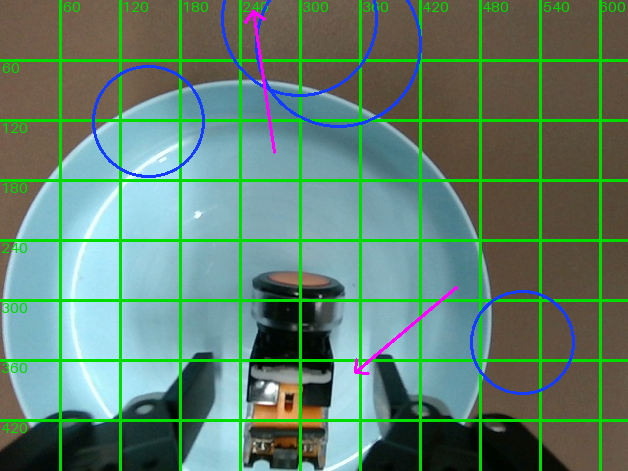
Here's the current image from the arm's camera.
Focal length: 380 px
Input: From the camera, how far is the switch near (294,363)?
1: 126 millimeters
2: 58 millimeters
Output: 1
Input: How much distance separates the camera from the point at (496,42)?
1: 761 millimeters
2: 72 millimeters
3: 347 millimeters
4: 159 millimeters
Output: 4
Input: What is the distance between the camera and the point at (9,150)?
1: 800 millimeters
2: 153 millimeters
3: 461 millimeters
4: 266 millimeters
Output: 2
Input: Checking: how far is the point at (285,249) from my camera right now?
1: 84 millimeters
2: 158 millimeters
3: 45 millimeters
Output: 2
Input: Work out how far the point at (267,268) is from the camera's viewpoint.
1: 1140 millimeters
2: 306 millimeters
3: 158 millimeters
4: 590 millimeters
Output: 3
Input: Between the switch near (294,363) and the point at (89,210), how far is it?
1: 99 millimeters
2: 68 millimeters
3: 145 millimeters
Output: 1
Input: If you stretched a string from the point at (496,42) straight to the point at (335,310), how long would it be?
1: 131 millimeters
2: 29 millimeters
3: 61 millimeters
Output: 1
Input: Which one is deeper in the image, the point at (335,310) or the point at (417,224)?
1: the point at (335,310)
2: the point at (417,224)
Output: 2
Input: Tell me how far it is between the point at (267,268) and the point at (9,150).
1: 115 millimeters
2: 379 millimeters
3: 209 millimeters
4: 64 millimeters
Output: 1
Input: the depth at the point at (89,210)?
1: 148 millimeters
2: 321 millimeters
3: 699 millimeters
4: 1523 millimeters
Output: 1
